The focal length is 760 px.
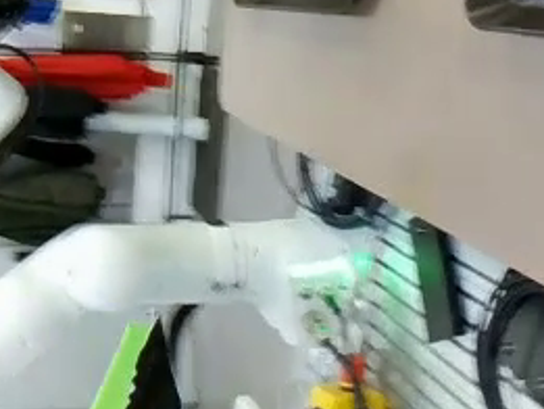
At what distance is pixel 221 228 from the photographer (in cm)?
100.8

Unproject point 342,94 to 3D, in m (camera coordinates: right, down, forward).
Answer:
(0.070, -0.109, 0.747)

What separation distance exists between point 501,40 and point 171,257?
22.21 inches

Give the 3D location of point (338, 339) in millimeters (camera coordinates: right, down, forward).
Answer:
(86, 179, 989)

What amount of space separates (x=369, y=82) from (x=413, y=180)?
12.1cm

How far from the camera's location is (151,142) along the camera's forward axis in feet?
14.96

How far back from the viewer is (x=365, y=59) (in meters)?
0.70

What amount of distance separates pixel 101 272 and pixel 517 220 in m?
0.57

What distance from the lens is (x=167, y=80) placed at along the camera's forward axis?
4.36 meters

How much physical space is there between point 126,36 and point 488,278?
152.58 inches

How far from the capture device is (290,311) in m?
1.02

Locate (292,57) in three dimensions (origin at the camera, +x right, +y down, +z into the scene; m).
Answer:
(0.023, -0.172, 0.874)

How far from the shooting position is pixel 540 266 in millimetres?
472

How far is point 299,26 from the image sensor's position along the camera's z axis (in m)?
0.85

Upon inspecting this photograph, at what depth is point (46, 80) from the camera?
4094 millimetres

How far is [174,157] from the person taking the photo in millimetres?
4624

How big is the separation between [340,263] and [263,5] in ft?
1.17

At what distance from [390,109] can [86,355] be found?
393.0cm
